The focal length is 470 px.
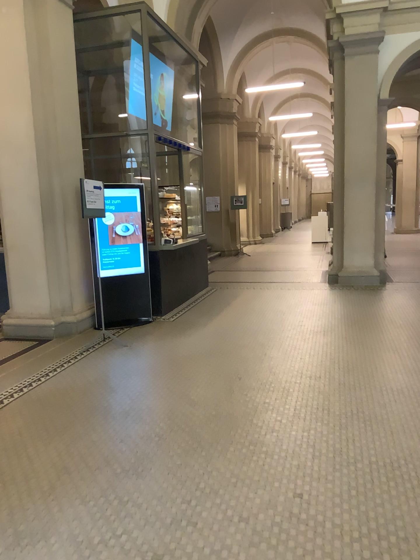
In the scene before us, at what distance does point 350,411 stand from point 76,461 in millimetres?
1870

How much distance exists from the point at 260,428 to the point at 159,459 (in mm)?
724

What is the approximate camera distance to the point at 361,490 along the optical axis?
2402 mm

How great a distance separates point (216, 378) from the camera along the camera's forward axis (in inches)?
159

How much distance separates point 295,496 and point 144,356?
257cm

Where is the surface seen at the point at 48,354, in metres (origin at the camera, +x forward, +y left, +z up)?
(4.86, 1.70, -0.79)

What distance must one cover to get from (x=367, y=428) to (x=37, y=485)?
6.70ft

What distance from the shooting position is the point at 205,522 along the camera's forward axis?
86.8 inches

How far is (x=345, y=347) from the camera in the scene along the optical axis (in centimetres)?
464

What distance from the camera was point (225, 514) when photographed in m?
2.26

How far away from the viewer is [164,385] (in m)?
3.92

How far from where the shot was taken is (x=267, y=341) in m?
4.98

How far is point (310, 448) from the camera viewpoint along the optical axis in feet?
9.28

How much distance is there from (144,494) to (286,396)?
1.52 m

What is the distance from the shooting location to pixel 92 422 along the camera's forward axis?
3273 mm

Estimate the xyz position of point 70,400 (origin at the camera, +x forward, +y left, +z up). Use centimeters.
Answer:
(367, 111, -96)

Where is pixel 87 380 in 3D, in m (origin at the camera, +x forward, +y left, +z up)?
(4.07, 1.08, -0.89)
